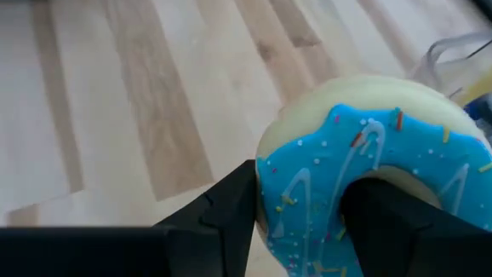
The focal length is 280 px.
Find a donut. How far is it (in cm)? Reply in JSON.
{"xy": [373, 126], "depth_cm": 7.5}
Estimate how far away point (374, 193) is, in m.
0.08
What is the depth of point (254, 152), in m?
0.25
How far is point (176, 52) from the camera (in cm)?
27.4
